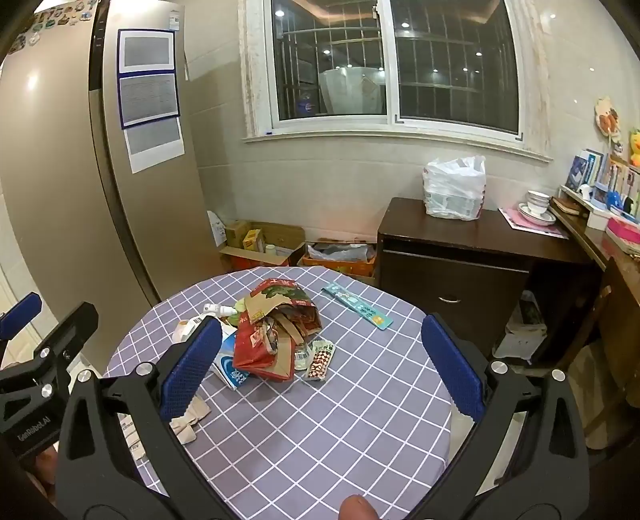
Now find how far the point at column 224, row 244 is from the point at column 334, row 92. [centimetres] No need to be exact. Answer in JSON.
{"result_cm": 111}
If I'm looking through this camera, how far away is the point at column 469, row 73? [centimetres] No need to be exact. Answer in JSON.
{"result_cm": 79}
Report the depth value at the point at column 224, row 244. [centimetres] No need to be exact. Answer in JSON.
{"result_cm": 147}
